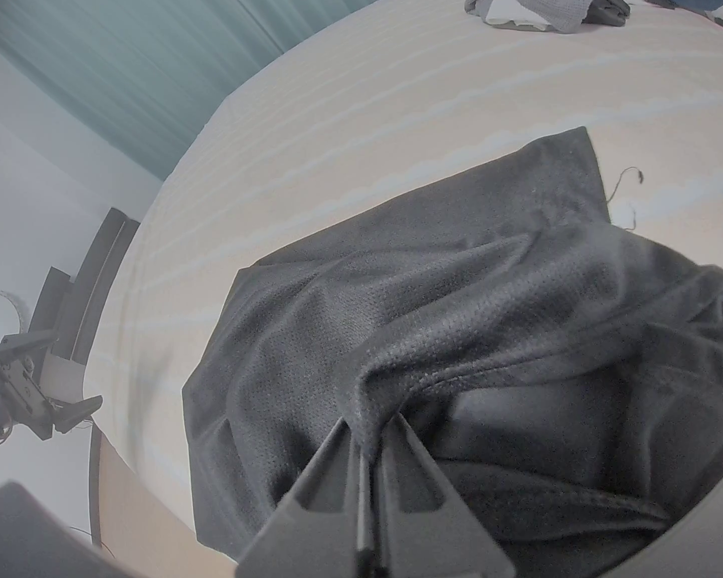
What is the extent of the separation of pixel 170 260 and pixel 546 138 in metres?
0.500

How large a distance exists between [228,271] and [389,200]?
180 mm

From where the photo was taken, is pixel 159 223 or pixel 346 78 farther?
pixel 159 223

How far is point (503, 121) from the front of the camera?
154 millimetres

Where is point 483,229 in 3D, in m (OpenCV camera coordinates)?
(0.063, -0.030, 0.123)

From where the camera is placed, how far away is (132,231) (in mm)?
1668

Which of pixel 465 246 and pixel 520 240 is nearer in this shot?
pixel 520 240

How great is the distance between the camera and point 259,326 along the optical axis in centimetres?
14.2

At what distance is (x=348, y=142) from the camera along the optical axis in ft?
0.773

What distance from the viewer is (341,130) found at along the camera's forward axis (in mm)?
253

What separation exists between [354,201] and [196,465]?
0.227 m

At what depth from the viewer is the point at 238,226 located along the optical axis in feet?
0.911

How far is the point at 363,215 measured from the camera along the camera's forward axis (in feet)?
0.567

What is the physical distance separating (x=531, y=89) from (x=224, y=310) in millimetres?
308

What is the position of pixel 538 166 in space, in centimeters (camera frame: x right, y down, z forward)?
(9.6, -6.6, 11.5)

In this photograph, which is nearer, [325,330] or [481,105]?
[325,330]

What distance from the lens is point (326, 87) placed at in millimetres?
347

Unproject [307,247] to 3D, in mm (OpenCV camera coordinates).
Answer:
(-40, -30, 187)

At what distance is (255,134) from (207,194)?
140 millimetres

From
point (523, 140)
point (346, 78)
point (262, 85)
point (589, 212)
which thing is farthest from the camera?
point (262, 85)

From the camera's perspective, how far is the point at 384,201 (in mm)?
179

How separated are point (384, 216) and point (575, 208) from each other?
0.357 feet

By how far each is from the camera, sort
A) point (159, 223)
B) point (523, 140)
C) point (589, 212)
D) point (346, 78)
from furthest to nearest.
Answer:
point (159, 223)
point (346, 78)
point (523, 140)
point (589, 212)
